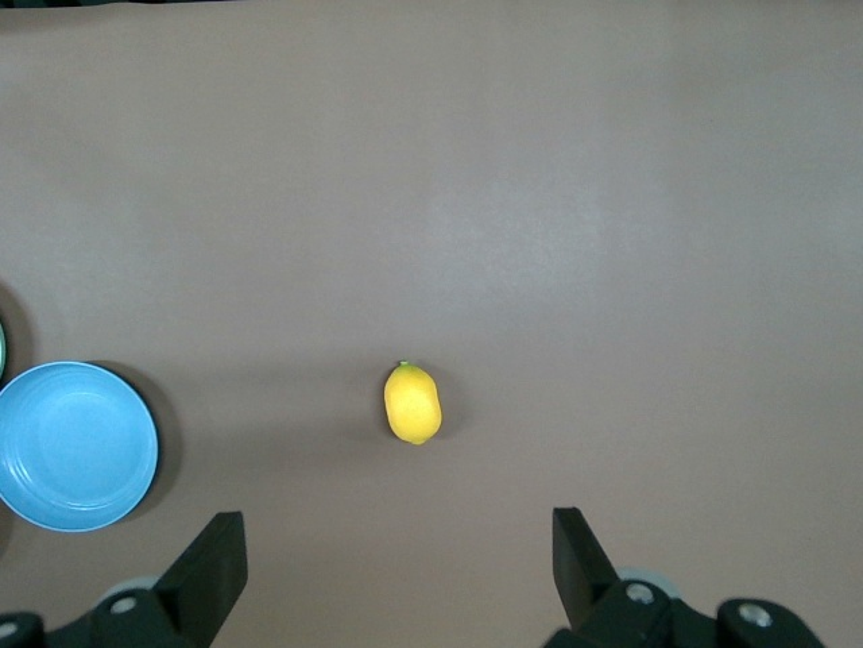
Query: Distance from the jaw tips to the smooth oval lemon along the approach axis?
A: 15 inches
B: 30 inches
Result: A: 15 inches
